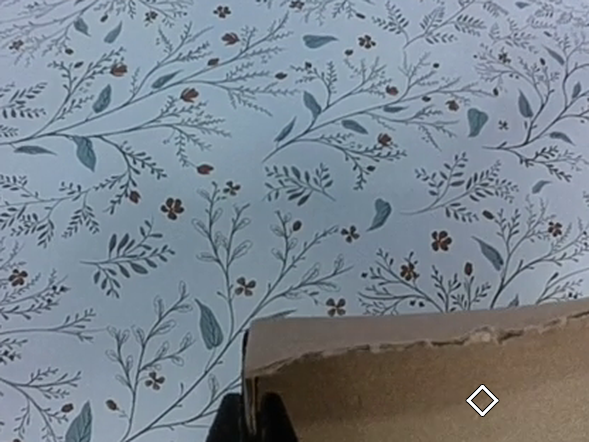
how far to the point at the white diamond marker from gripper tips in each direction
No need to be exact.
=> Go 7 centimetres to the right, 2 centimetres down and 2 centimetres forward.
